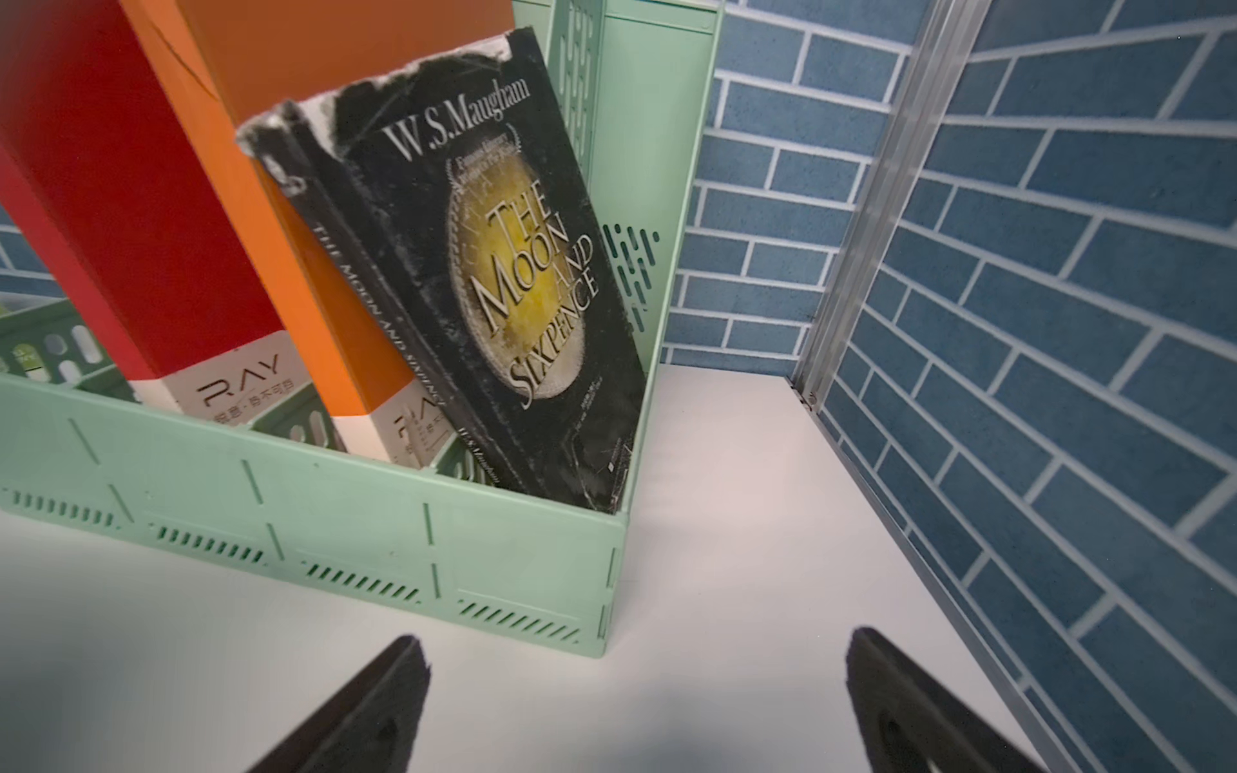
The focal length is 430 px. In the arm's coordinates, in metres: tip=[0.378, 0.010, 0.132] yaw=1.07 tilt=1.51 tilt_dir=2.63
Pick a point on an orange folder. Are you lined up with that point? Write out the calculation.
Orange folder: pixel (238, 55)
Going straight down, the gripper lands: below the image
Error right in the image ≈ -0.132 m
Error up in the image ≈ 0.106 m
Image right, in the arm's axes = (cos(yaw), sin(yaw)) = (cos(1.07), sin(1.07)) = (0.480, 0.877)
Image up, in the arm's axes = (-sin(yaw), cos(yaw)) = (-0.877, 0.480)
Move = error right · image right + error up · image up = -0.132 · (0.480, 0.877) + 0.106 · (-0.877, 0.480) = (-0.156, -0.065) m
Goal = tip + move = (0.378, 0.010) + (-0.156, -0.065) = (0.222, -0.055) m
Distance to move = √((-0.156)² + (-0.065)²) = 0.169 m
Lined up (within 0.02 m)? 0.169 ≥ 0.02, so no
